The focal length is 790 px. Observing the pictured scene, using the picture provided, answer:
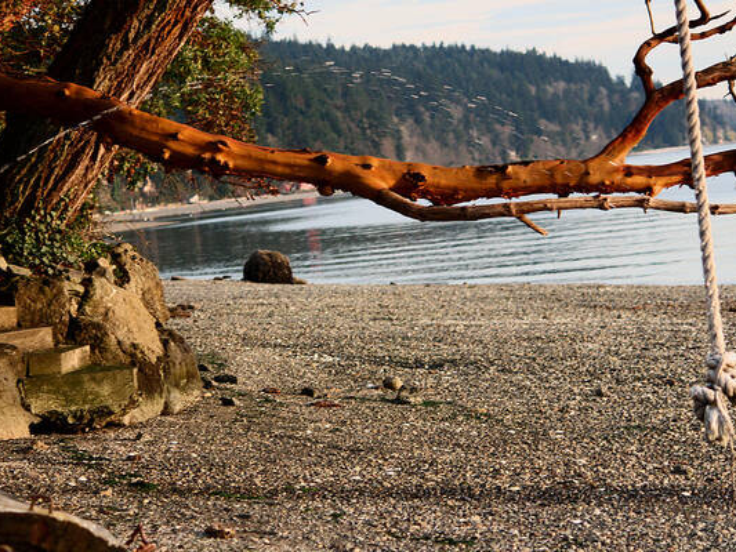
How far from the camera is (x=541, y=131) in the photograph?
80243 mm

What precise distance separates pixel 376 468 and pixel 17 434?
309cm

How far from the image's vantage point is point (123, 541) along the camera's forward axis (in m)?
4.69

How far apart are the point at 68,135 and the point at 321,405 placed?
12.9ft

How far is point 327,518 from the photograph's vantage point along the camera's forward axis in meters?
5.59

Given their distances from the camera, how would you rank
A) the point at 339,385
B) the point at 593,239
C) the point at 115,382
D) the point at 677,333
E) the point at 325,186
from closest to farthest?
the point at 325,186
the point at 115,382
the point at 339,385
the point at 677,333
the point at 593,239

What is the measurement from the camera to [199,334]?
1266 centimetres

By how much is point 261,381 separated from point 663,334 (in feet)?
24.6

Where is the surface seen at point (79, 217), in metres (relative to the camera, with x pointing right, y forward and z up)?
(-3.39, 9.24, 0.69)

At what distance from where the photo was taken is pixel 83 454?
6478 mm

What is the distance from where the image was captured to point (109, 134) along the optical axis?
553cm

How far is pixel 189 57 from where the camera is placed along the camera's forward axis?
12.9 metres

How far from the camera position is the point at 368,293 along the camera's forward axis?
23.6m

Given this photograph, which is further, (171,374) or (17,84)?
(171,374)

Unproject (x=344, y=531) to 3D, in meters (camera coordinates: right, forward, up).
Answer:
(-0.16, 5.31, -1.71)

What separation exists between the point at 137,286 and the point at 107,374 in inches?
118

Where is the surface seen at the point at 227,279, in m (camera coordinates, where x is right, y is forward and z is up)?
(-5.87, 32.92, -0.14)

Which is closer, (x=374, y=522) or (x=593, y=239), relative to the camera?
(x=374, y=522)

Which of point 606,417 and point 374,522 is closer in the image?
point 374,522

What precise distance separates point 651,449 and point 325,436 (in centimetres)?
307

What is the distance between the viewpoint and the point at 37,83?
5.70 m

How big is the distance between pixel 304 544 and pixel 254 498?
1.01 metres

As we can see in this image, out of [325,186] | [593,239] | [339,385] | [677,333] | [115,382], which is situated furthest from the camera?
[593,239]
